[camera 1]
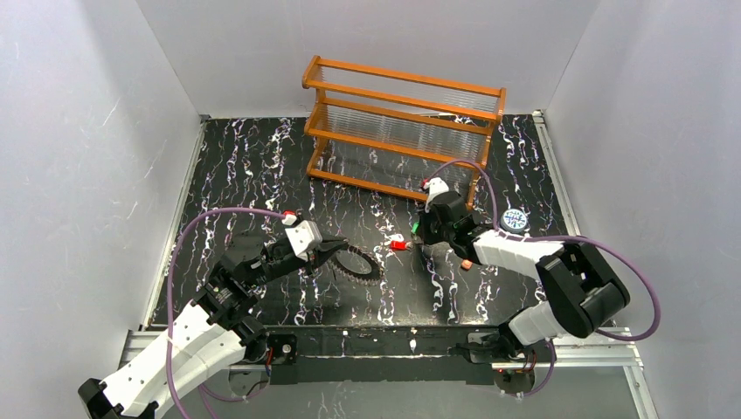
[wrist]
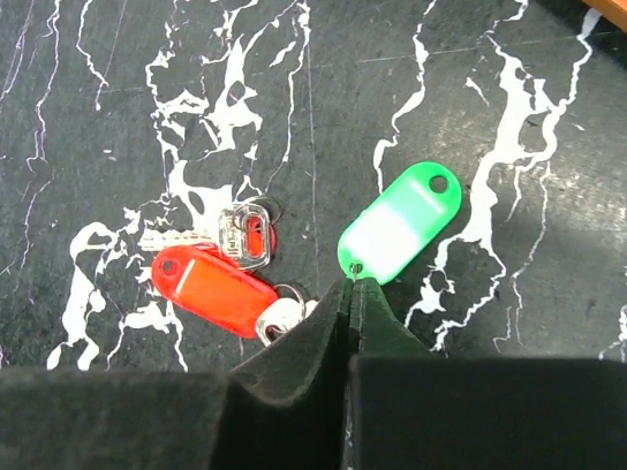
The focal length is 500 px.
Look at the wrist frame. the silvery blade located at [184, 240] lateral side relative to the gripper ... left
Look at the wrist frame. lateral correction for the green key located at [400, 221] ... right: 1.5 cm
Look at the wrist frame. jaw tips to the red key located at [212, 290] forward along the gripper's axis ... 1.6 cm
